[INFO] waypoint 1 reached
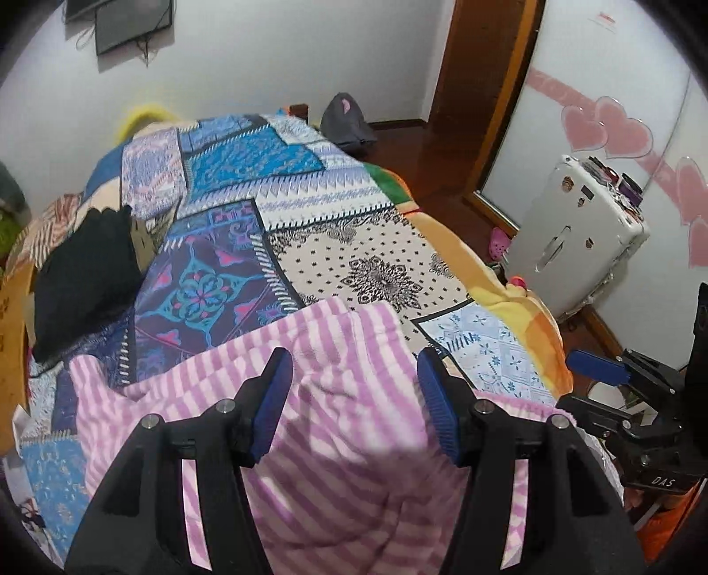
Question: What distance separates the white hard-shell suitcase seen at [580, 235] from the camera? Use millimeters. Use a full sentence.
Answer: The distance between the lens and the white hard-shell suitcase seen at [580, 235] is 621 mm.

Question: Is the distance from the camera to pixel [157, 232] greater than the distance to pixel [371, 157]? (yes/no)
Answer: No.

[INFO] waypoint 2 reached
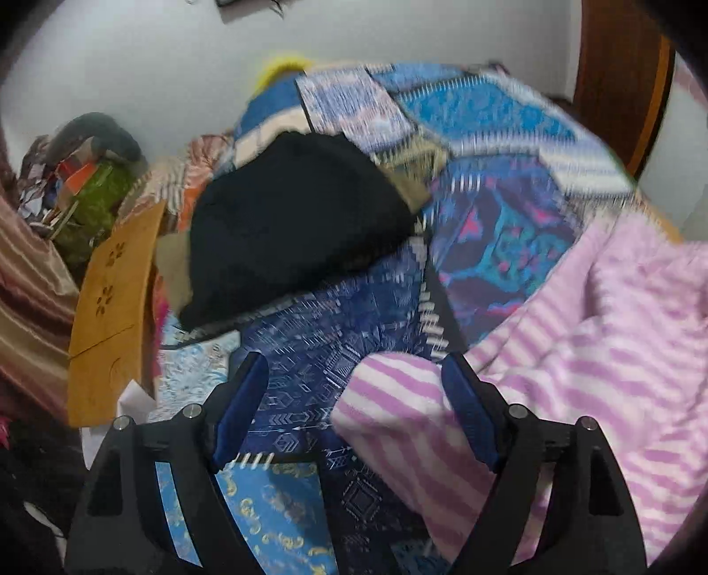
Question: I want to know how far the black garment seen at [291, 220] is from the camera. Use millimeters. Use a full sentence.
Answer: From the lens, the black garment seen at [291, 220] is about 252 mm away.

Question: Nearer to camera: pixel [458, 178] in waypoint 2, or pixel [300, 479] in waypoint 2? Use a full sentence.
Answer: Of pixel [458, 178] in waypoint 2 and pixel [300, 479] in waypoint 2, the lower depth value goes to pixel [300, 479] in waypoint 2.

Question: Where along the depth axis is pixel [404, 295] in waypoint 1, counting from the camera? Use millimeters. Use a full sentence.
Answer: The camera is separated from pixel [404, 295] in waypoint 1 by 335 mm.

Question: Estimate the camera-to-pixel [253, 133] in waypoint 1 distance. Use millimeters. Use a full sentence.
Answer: Along the camera's viewing axis, pixel [253, 133] in waypoint 1 is 534 mm out.

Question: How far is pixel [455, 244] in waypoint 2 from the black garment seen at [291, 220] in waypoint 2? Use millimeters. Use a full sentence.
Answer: As the crow flies, pixel [455, 244] in waypoint 2 to the black garment seen at [291, 220] in waypoint 2 is 153 mm.

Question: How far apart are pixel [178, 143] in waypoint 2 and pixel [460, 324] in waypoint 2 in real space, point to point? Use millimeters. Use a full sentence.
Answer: Between pixel [178, 143] in waypoint 2 and pixel [460, 324] in waypoint 2, the distance is 1587 mm.

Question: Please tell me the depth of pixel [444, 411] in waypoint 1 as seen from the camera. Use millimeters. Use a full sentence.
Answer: Along the camera's viewing axis, pixel [444, 411] in waypoint 1 is 82 mm out.

